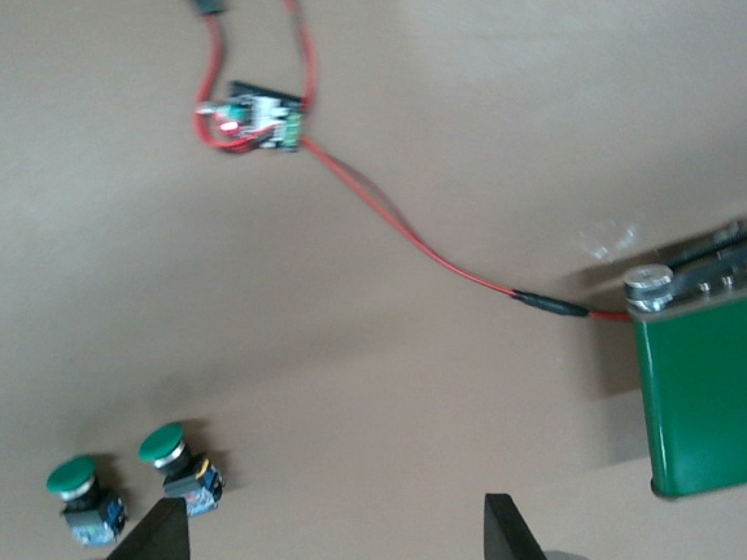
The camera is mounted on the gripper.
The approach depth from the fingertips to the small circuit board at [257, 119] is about 17.7 cm.
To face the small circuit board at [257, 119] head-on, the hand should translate 6.4 cm to the left and 17.5 cm up.
